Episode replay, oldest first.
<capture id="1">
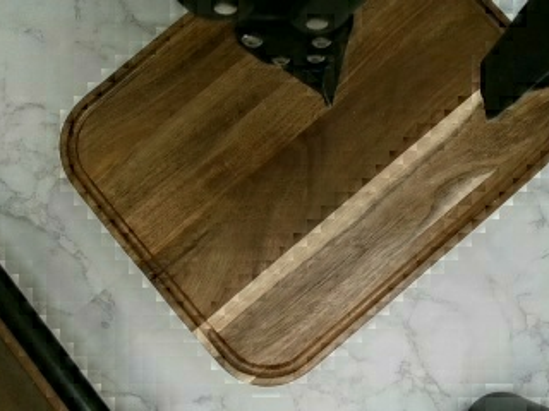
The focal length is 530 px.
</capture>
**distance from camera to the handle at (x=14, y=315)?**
roughly 399 millimetres

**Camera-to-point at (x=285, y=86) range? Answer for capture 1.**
roughly 476 millimetres

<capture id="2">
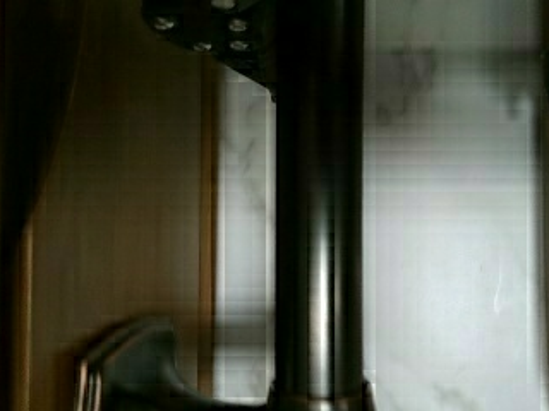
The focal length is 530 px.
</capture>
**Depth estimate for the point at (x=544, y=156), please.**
roughly 189 millimetres

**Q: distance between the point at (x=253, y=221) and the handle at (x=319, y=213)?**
roughly 91 millimetres

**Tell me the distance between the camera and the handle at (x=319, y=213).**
roughly 124 millimetres

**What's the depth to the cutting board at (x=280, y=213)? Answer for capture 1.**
roughly 463 millimetres

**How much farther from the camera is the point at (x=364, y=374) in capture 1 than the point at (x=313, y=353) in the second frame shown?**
335 millimetres

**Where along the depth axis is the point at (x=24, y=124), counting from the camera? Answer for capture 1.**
roughly 500 millimetres

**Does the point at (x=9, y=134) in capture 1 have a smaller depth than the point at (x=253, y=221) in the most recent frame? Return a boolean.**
false

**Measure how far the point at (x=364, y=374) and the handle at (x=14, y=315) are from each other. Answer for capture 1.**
roughly 281 millimetres

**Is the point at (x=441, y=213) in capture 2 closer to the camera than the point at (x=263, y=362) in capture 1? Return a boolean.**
true

